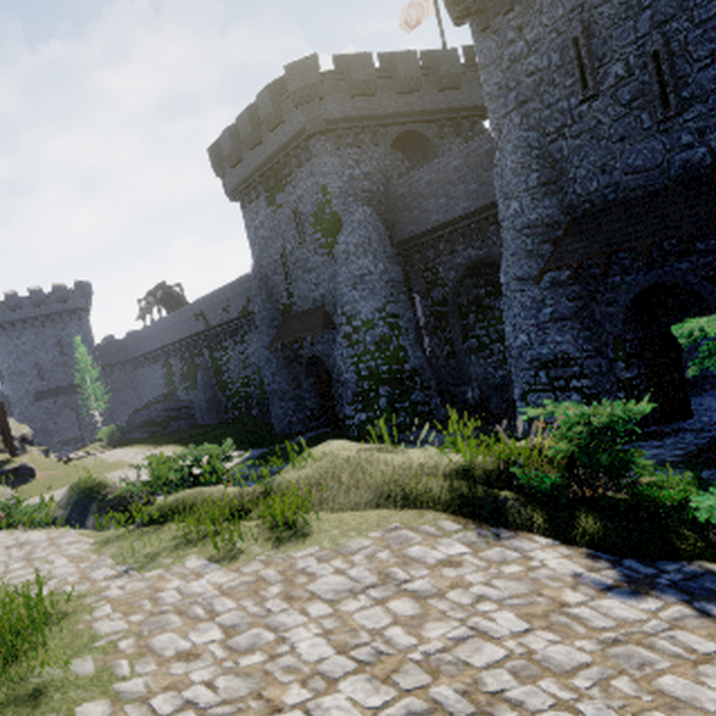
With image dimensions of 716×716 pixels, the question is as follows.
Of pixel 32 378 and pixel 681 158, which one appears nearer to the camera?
pixel 681 158

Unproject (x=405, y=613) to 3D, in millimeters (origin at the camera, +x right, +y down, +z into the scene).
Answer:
(379, 2241, 6239)

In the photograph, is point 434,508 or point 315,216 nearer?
point 434,508

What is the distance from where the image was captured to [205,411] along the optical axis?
5905cm

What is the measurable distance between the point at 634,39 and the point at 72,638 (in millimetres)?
20238

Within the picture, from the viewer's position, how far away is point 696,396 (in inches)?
1033

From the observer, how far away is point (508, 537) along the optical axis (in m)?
7.92

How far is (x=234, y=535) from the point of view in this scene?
8880 mm

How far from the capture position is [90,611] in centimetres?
691

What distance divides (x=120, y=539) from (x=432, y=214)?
24990mm

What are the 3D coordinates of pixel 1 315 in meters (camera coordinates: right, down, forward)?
(-37.28, -4.41, 70.63)

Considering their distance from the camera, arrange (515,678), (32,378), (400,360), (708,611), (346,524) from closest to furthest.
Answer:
(515,678), (708,611), (346,524), (400,360), (32,378)

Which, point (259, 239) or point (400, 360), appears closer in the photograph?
point (400, 360)

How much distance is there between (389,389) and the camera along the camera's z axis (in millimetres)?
32721

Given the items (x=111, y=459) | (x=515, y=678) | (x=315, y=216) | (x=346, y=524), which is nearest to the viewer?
(x=515, y=678)

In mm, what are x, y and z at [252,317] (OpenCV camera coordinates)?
(-7571, -2701, 49652)

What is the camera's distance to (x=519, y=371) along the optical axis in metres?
24.5

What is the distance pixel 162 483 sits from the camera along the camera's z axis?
1247cm

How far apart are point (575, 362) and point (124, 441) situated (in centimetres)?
4625

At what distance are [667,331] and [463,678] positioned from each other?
62.3 feet

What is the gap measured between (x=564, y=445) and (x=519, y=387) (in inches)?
640

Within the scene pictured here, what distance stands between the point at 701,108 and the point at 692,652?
1693 centimetres

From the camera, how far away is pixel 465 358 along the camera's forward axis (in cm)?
3328
